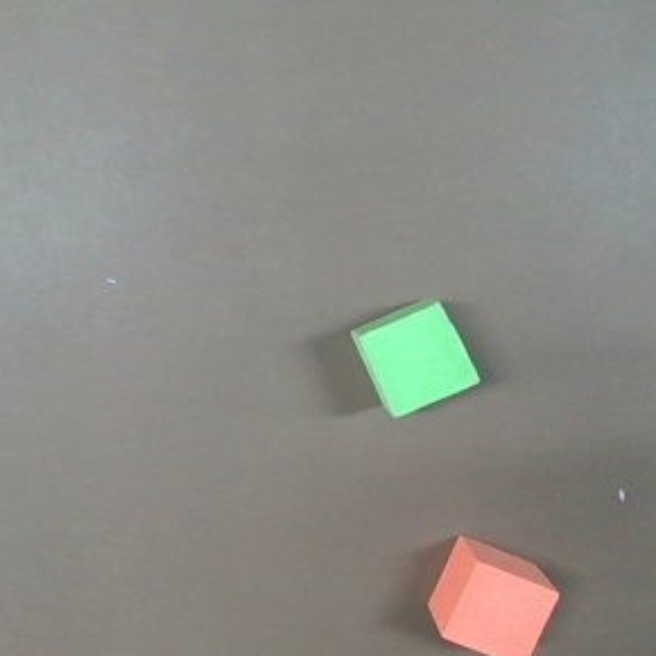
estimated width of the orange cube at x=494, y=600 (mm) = 81
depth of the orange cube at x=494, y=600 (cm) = 59.6
